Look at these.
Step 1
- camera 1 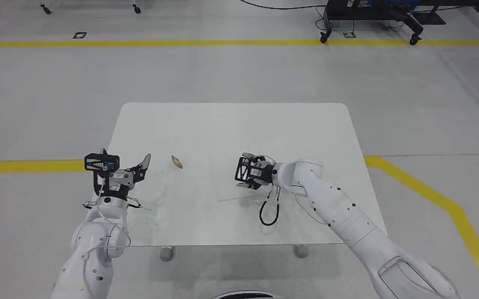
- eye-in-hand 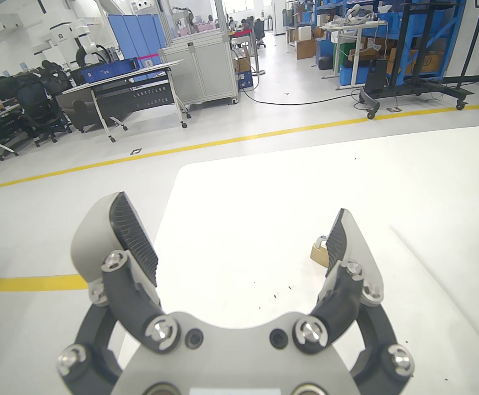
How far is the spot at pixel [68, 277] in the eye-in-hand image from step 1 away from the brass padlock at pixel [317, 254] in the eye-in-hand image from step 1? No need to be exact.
I'd say 1.6m.
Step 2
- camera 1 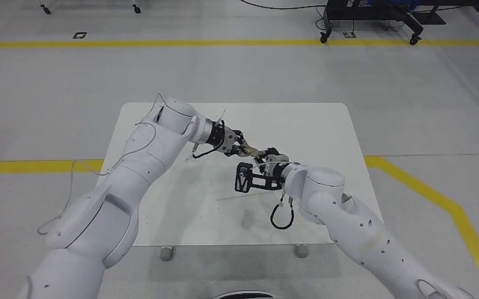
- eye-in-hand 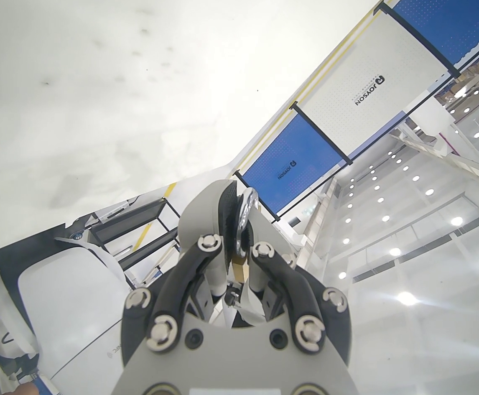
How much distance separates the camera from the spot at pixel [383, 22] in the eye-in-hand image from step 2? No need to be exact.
Close to 2.1m.
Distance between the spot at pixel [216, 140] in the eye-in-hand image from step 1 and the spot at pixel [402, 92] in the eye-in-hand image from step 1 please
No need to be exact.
About 2.1m.
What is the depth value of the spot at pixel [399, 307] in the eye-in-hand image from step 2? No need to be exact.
Looks like 6.9m.
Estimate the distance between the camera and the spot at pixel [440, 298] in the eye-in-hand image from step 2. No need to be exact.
Depth: 6.2m.
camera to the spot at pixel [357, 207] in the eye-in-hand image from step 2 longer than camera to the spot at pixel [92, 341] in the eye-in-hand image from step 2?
Yep.
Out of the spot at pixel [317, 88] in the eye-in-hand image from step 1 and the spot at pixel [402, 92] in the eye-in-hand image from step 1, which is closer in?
The nearer one is the spot at pixel [402, 92] in the eye-in-hand image from step 1.
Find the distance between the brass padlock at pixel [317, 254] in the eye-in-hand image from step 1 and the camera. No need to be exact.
Roughly 0.3m from the viewpoint.
